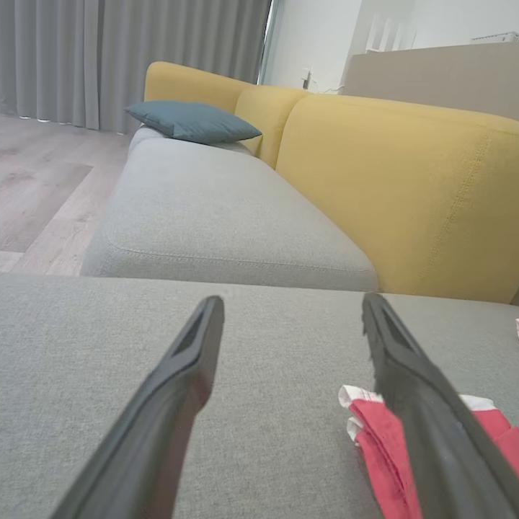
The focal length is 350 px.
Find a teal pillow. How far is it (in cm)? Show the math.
Position in the image: (189, 121)
Opposite edges: (125, 110), (260, 133)
Apparent size = sqrt((260 - 125)^2 + (133 - 110)^2) = 137 px
Real size ≈ 65.6 cm
Distance from the camera = focal length * real size / apparent size = 350 * 65.6 / 137 = 167.6 cm
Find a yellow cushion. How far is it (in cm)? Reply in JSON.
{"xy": [436, 181], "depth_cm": 68.1}
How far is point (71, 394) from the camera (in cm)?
24.5
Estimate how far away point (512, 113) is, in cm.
88.6
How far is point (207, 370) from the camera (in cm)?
8.6
